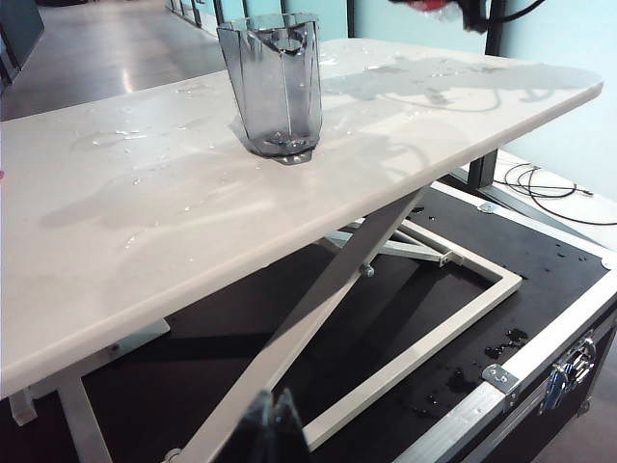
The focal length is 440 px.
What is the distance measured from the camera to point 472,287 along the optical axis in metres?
0.681

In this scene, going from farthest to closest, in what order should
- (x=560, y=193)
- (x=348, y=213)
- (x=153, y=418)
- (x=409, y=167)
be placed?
(x=560, y=193) > (x=153, y=418) > (x=409, y=167) > (x=348, y=213)

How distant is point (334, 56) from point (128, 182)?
0.452m

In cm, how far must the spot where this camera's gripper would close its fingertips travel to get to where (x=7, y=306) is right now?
21.2

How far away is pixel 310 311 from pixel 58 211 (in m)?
0.268

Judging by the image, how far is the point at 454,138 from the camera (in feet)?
1.258

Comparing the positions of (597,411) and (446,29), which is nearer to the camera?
(597,411)

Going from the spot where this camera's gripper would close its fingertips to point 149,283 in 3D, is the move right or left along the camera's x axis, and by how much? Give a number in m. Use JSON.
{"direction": "left", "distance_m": 0.084}

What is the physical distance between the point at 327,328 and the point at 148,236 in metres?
0.391

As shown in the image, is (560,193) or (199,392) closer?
(199,392)

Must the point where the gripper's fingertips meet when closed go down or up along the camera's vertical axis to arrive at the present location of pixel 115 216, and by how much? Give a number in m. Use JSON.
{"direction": "up", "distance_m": 0.049}

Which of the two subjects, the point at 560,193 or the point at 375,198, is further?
the point at 560,193

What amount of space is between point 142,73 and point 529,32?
358.0 cm

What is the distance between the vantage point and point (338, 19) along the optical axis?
2.546 m

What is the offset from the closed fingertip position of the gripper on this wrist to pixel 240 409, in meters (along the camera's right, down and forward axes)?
(-0.071, 0.148, 0.368)

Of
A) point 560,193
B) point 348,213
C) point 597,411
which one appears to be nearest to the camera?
point 348,213

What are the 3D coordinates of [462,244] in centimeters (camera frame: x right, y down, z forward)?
(26.0, 2.1, 78.2)

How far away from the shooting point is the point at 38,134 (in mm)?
476

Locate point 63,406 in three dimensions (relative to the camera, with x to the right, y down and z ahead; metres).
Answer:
(-0.323, 0.221, 0.559)

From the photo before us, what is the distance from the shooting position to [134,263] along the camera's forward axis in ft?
0.859

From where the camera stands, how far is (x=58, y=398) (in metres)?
0.571

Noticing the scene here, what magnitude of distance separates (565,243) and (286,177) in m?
0.622

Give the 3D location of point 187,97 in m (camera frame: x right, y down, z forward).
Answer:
(-0.164, -0.171, 0.556)

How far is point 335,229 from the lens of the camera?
30.1 cm

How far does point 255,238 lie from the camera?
0.275 metres

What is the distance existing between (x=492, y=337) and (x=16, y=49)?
18.249ft

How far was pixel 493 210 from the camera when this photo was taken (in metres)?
0.868
